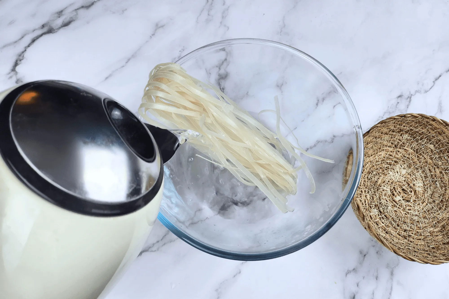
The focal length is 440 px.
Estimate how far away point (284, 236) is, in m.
0.467
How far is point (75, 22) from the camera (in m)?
0.553
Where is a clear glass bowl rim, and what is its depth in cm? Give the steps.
Location: (353, 176)
Endpoints: (265, 259), (301, 51)
Size in the image = √((301 − 265)² + (259 − 51)²) = 211 px
True size ≈ 21.5 cm
Distance = focal length × true size / size in the image = 440 × 21.5 / 211 = 44.8 cm
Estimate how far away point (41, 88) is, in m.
0.303
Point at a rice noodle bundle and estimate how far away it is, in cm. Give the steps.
Location: (225, 132)
Endpoints: (148, 81), (312, 192)
Size in the image = √((312 − 148)² + (192 − 81)²) = 198 px
True size ≈ 19.6 cm
Distance = focal length × true size / size in the image = 440 × 19.6 / 198 = 43.6 cm
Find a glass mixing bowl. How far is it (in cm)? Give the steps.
Location: (314, 128)
Endpoints: (230, 257), (301, 53)
Size in the image = √((301 − 230)² + (257 − 53)²) = 216 px
True size ≈ 23.7 cm
Distance = focal length × true size / size in the image = 440 × 23.7 / 216 = 48.3 cm
